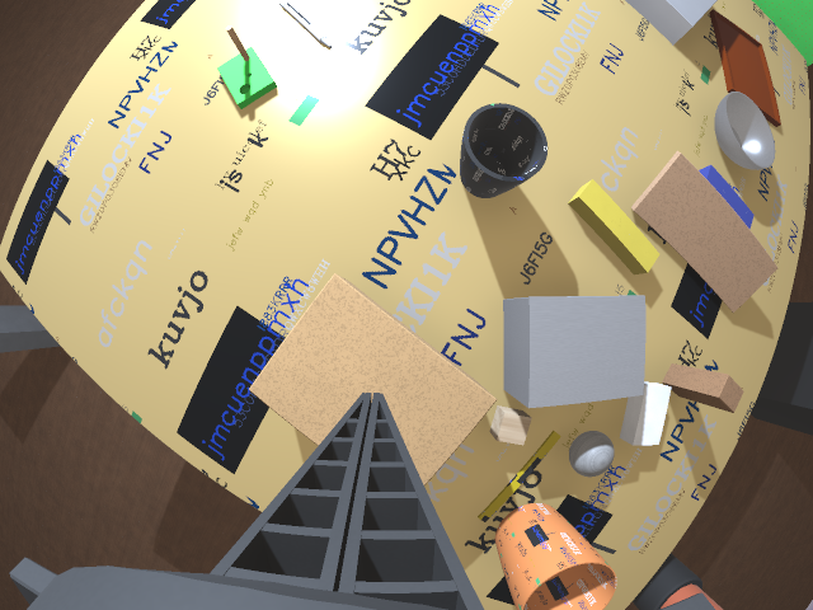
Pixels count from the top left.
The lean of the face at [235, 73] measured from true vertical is 90 deg.
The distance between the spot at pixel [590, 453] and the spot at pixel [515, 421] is 75 mm.
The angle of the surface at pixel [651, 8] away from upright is 0 deg.
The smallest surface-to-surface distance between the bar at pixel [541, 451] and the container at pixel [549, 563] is 14 mm.
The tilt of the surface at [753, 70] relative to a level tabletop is 0 deg.
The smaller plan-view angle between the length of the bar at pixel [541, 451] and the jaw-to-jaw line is 51 deg.
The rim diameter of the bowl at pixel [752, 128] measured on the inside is 96 mm.
